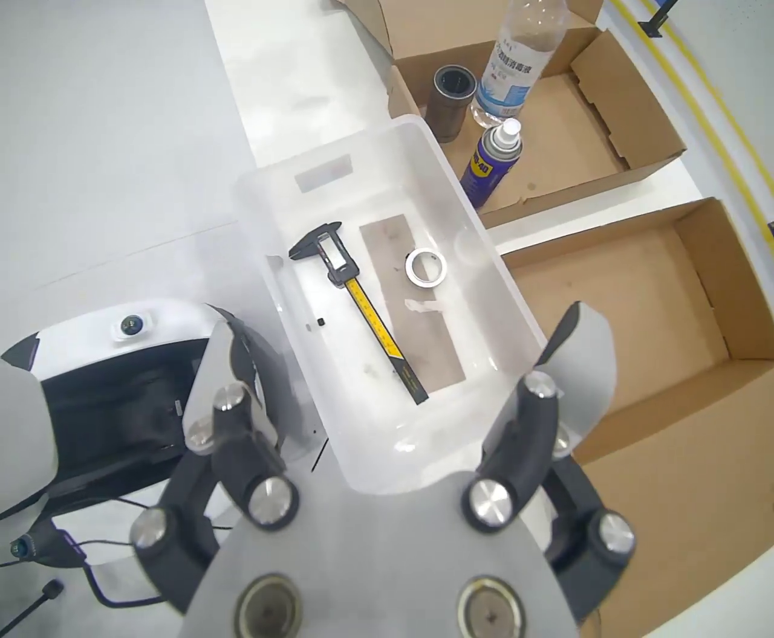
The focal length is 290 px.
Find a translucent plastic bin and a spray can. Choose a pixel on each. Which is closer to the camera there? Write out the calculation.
Translucent plastic bin: at (390, 428), depth ≈ 31.6 cm
Spray can: at (498, 149), depth ≈ 27.6 cm
Depths: 27.6 < 31.6
Closer: spray can
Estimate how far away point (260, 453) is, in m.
0.070
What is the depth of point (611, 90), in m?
0.377
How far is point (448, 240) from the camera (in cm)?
33.3
